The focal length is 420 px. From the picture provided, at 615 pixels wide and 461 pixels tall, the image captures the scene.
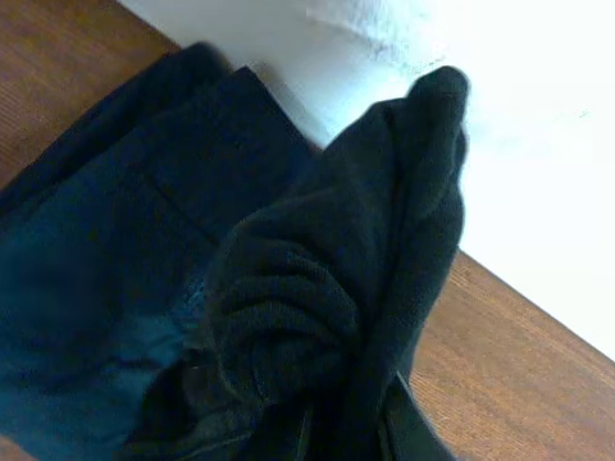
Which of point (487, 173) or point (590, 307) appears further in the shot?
point (590, 307)

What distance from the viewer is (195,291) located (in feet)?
0.849

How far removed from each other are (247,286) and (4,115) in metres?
0.259

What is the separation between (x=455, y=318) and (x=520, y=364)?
82mm

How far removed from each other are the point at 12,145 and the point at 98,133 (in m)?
0.050

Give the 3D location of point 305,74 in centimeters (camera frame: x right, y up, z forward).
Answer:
(-0.1, 10.3, 27.7)

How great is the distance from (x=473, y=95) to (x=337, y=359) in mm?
189

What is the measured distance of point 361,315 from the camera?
9.1cm

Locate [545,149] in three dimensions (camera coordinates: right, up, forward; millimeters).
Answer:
(136, 47, 224)

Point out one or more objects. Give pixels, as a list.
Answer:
- bunched black garment (360, 256)

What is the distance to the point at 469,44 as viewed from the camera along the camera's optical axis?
19.7cm

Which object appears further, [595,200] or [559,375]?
[559,375]

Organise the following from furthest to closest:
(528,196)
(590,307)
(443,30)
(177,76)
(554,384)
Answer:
(554,384), (590,307), (177,76), (528,196), (443,30)

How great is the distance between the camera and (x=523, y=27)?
0.175 metres

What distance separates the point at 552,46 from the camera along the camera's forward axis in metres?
0.175

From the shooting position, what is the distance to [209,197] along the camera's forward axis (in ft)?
0.878

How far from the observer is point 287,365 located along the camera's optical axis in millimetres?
83

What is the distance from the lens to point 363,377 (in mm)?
81
